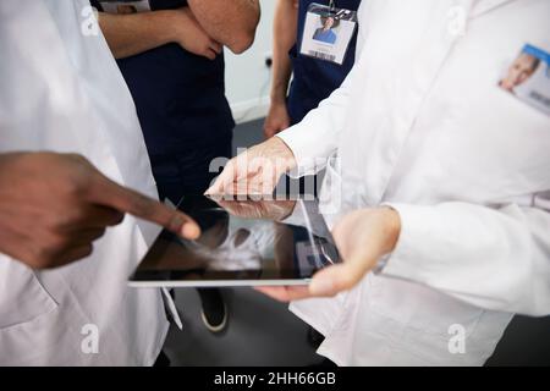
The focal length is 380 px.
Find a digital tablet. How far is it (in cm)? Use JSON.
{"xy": [241, 244], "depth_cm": 45.1}
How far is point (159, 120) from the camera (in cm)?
67.1
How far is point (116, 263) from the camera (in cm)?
51.6
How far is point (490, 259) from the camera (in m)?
0.38
